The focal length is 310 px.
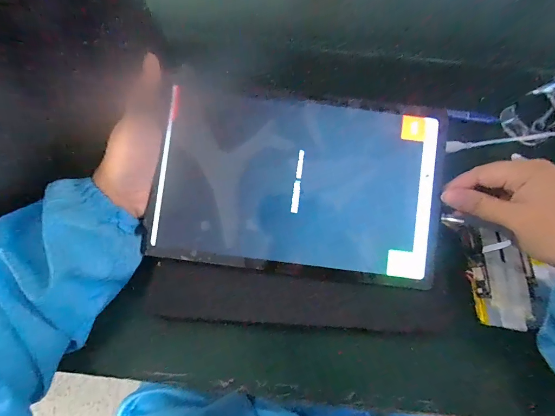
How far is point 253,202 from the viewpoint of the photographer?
0.262 metres

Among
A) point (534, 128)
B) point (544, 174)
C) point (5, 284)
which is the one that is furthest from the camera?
point (534, 128)

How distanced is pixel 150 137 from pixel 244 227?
10.3 cm

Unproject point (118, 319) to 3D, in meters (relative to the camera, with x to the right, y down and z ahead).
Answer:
(-0.130, 0.091, 0.256)

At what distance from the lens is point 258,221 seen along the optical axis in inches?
10.30

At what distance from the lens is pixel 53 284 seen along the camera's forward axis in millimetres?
203

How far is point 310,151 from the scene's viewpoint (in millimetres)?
264

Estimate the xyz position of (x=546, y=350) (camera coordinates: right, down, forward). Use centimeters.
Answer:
(20.6, 10.9, 24.4)

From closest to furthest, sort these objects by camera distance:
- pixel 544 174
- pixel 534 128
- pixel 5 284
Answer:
pixel 5 284 < pixel 544 174 < pixel 534 128

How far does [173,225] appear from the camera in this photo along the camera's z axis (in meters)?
0.259

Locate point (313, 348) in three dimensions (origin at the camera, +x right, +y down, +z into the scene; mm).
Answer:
(28, 112, 252)

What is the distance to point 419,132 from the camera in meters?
0.267

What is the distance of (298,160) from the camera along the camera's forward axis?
264mm

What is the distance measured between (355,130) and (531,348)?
224mm

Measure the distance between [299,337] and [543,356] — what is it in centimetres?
18.9

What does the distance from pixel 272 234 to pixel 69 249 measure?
14.4 cm

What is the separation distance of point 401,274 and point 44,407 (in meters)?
1.080

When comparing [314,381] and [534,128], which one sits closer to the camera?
[314,381]

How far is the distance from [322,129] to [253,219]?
0.314ft

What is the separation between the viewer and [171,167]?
10.29 inches

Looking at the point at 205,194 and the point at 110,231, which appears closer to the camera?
the point at 110,231

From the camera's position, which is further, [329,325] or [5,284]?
[329,325]

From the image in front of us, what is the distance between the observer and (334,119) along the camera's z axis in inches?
10.54
